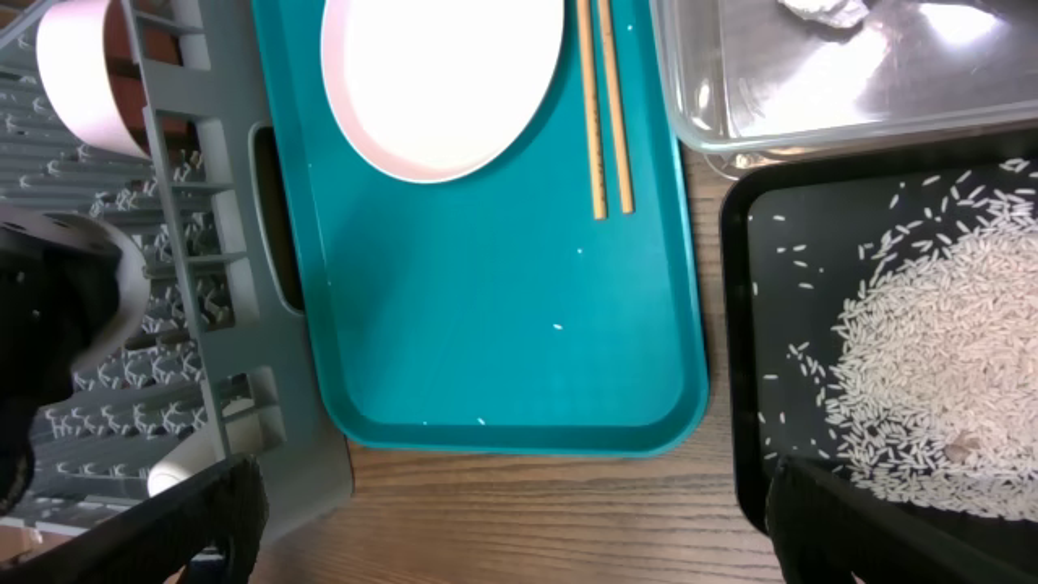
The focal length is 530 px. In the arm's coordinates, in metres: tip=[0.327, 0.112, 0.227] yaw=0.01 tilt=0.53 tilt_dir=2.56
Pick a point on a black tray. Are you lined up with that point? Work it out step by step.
Black tray: at (831, 193)
Going straight down, the gripper lands at: (688, 303)
Offset right in the picture ≈ 0.065 m
Offset up in the picture ≈ 0.059 m
Picture right, in the arm's axes = (cos(yaw), sin(yaw)) = (cos(0.01), sin(0.01)) = (1.000, 0.010)
Picture up, in the arm's axes = (-sin(yaw), cos(yaw)) = (-0.010, 1.000)
Move = offset right × picture right + offset up × picture up = 0.065 × (1.000, 0.010) + 0.059 × (-0.010, 1.000) = (0.064, 0.060) m
Target = tip + move = (0.327, 0.112) + (0.064, 0.060) = (0.391, 0.172) m
Length of the move = √(0.064² + 0.060²) = 0.088 m
Lined up (within 0.02 m)? 0.088 ≥ 0.02, so no
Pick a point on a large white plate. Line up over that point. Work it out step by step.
Large white plate: at (438, 65)
Going straight down, the gripper lands at: (688, 303)
Offset right in the picture ≈ -0.172 m
Offset up in the picture ≈ 0.147 m
Picture right, in the arm's axes = (cos(yaw), sin(yaw)) = (cos(0.01), sin(0.01)) = (1.000, 0.010)
Picture up, in the arm's axes = (-sin(yaw), cos(yaw)) = (-0.010, 1.000)
Move = offset right × picture right + offset up × picture up = -0.172 × (1.000, 0.010) + 0.147 × (-0.010, 1.000) = (-0.173, 0.145) m
Target = tip + move = (0.327, 0.112) + (-0.173, 0.145) = (0.154, 0.257) m
Length of the move = √((-0.173)² + 0.145²) = 0.226 m
Lined up before moving (within 0.02 m)? 0.226 ≥ 0.02, so no
